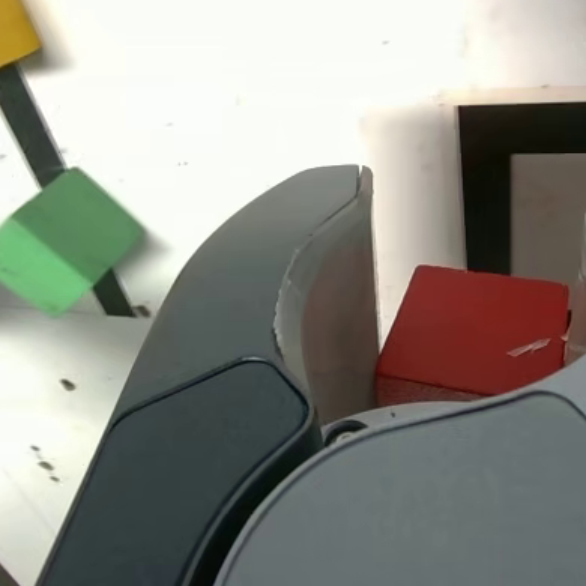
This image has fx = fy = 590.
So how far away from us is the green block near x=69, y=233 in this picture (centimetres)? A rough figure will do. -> 23 centimetres
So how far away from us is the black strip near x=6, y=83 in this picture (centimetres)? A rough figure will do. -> 24 centimetres
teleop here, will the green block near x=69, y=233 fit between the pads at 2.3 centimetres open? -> Nope
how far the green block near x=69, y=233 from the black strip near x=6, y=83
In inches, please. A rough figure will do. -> 3 inches
